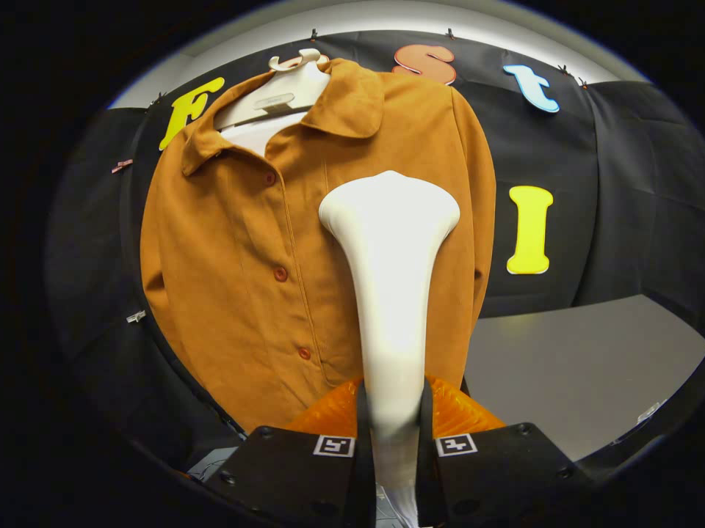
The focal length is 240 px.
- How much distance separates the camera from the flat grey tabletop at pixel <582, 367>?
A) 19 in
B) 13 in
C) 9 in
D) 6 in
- D
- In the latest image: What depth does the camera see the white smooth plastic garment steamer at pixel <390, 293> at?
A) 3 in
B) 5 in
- B
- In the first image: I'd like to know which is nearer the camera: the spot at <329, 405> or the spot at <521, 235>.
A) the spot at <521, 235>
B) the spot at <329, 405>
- B
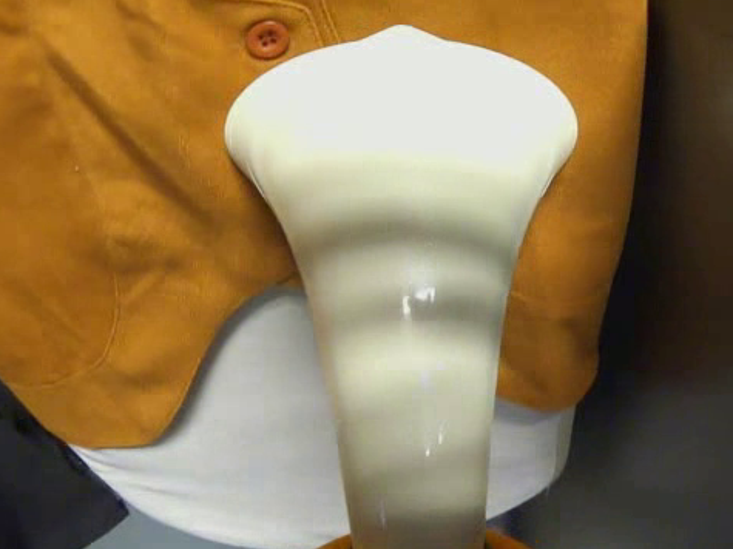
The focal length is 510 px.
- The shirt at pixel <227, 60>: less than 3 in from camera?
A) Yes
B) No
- B
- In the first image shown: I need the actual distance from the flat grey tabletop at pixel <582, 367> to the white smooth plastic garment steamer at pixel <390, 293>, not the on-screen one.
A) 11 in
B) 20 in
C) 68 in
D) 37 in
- A
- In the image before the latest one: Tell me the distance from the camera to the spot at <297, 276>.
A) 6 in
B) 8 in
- B
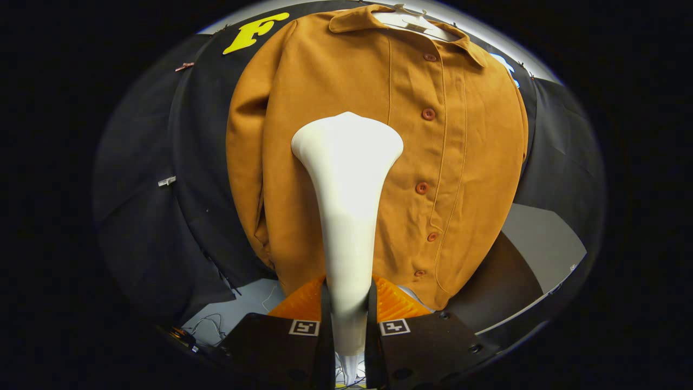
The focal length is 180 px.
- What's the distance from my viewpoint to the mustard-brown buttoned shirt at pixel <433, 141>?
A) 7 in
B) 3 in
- A
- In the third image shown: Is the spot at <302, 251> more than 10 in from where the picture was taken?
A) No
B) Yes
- A
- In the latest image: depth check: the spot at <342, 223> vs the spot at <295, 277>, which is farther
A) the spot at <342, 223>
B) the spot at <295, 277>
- B
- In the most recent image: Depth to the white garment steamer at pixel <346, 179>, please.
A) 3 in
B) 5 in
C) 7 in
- B
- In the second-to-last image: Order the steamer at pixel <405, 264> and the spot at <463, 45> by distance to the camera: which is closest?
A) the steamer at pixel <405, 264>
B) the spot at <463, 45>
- A
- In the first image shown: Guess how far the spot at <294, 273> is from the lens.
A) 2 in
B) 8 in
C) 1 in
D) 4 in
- B
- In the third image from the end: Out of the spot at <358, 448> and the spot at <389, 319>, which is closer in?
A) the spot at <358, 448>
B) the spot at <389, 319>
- A
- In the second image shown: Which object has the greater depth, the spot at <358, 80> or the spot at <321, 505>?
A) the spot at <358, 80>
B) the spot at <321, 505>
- B
